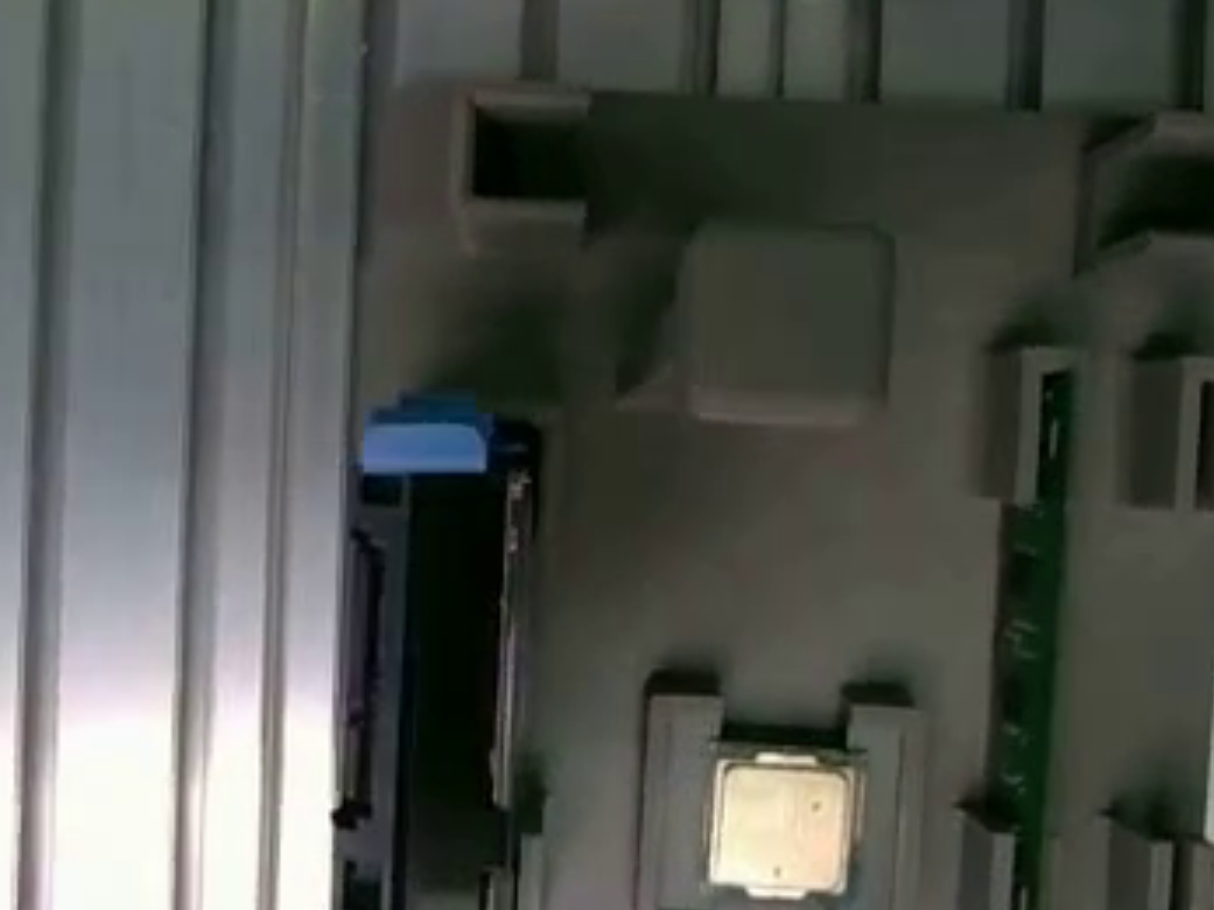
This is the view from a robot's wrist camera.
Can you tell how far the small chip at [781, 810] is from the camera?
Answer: about 32 cm
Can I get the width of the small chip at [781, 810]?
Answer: about 3 cm
